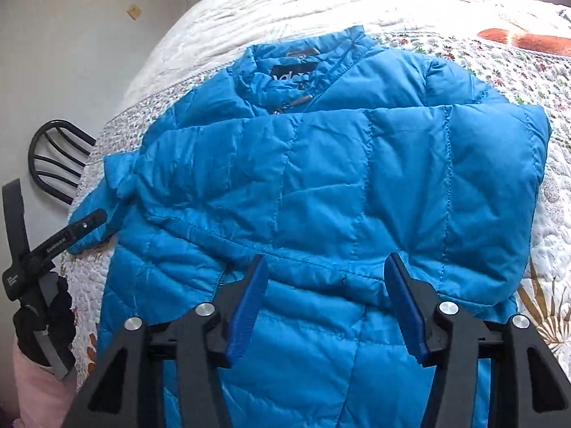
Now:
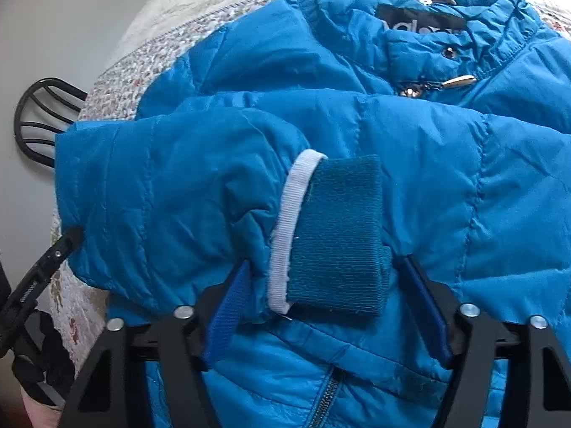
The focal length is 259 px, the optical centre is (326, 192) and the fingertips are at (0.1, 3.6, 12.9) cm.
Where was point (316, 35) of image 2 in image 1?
[236, 91]
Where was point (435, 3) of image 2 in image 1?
[307, 56]
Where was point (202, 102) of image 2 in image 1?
[176, 133]
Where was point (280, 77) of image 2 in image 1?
[217, 115]
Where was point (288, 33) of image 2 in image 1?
[222, 91]
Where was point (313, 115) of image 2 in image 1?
[224, 132]
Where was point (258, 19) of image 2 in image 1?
[210, 84]
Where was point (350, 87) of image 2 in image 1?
[248, 117]
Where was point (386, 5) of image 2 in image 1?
[278, 65]
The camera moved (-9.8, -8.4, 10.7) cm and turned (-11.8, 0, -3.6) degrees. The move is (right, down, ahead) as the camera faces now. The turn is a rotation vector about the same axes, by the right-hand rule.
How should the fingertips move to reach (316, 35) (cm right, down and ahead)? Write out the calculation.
In image 1: (236, 91)
Lens distortion: too large to triangulate
Depth ≈ 16.0 cm
Right of the camera ≈ -0.7 cm
Down from the camera ≈ -11.1 cm
Offset = (right, down, depth) − fingertips = (-0.7, -11.1, 16.0) − (0.1, 3.6, 12.9) = (-0.8, -14.7, 3.1) cm
Would closing now pinch that exact spot? no
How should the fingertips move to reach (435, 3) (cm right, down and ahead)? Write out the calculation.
In image 1: (307, 56)
Lens distortion: too large to triangulate
Depth ≈ 14.8 cm
Right of the camera ≈ 8.5 cm
Down from the camera ≈ -14.7 cm
Offset = (right, down, depth) − fingertips = (8.5, -14.7, 14.8) − (0.1, 3.6, 12.9) = (8.4, -18.3, 1.9) cm
Would closing now pinch that exact spot? no
